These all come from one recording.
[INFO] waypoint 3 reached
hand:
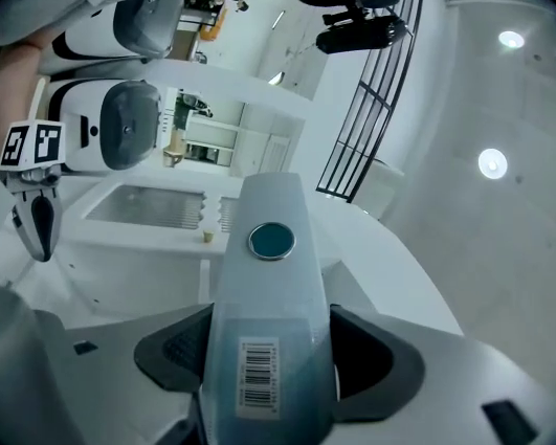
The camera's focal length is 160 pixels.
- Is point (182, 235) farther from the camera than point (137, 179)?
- No
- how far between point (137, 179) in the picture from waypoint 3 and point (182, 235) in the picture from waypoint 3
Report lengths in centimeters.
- 29.8 centimetres
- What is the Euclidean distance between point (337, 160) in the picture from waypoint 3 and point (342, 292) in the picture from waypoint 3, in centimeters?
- 210.5 centimetres
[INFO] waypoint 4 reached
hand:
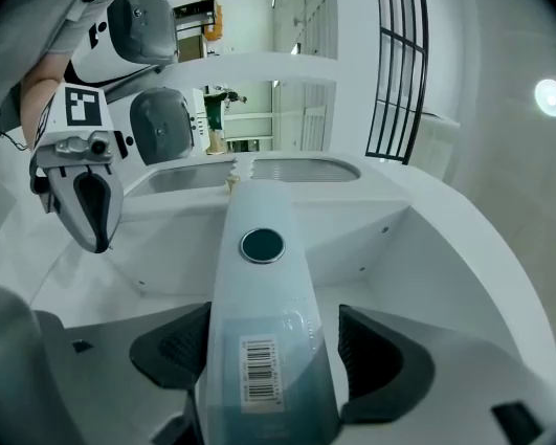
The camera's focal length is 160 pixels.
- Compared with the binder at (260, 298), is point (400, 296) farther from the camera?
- Yes
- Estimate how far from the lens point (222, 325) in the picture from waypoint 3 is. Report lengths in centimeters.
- 7.3 centimetres
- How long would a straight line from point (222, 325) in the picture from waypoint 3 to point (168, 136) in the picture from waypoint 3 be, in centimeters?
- 418.3 centimetres
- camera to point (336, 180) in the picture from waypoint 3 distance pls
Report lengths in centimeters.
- 218.7 centimetres
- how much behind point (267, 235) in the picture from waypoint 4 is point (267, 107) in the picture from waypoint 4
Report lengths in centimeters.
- 386.5 centimetres
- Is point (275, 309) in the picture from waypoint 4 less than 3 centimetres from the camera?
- No
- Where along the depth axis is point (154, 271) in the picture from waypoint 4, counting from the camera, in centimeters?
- 27.9 centimetres
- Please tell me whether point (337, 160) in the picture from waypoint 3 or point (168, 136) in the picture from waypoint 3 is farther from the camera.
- Point (168, 136) in the picture from waypoint 3
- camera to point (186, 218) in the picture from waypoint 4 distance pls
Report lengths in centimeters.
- 21.0 centimetres
